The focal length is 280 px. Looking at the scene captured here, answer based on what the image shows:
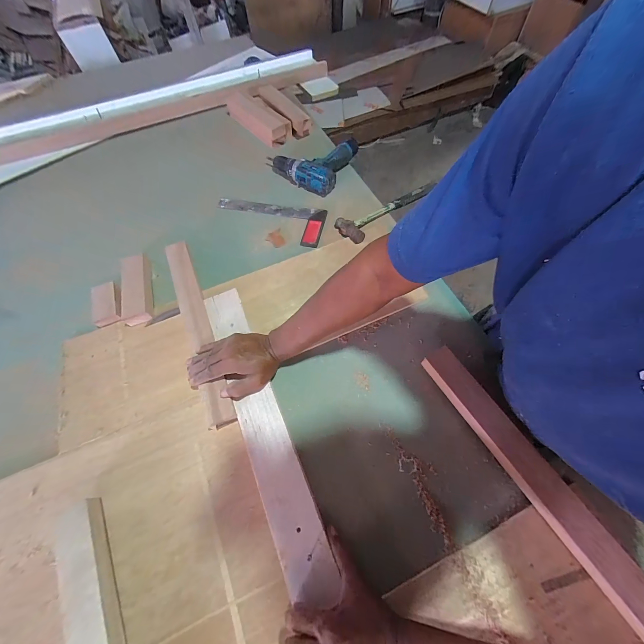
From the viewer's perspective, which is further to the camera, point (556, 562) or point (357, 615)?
point (556, 562)

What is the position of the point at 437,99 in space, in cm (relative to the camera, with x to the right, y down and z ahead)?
(91.2, -176.3, 221.5)

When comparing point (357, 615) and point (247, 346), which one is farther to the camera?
point (247, 346)

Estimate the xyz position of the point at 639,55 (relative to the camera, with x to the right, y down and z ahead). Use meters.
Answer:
(0.160, -0.134, 0.141)

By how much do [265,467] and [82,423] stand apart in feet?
1.15

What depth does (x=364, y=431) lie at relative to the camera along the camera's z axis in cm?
49.2

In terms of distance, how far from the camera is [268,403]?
0.48m

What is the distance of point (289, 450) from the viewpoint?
450mm

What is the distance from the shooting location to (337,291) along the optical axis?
1.275 ft

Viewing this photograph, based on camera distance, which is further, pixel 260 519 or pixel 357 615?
pixel 260 519

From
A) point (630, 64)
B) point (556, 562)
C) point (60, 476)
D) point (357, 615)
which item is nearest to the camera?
point (630, 64)

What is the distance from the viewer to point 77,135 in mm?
984

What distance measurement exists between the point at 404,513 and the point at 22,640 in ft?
1.81

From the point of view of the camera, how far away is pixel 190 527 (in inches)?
16.70

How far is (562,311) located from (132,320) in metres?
0.70

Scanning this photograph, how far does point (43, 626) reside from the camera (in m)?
0.38

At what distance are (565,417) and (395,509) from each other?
28.3 cm

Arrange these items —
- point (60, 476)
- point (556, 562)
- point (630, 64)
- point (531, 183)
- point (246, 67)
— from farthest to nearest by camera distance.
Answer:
point (246, 67) > point (60, 476) > point (556, 562) > point (531, 183) > point (630, 64)

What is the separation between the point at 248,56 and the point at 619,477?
159.9 cm

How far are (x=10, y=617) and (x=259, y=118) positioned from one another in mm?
1193

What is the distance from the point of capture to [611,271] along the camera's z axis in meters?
0.19

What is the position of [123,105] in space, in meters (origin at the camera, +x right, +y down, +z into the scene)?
(-0.697, -0.761, 0.983)

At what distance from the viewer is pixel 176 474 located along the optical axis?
45.9 cm
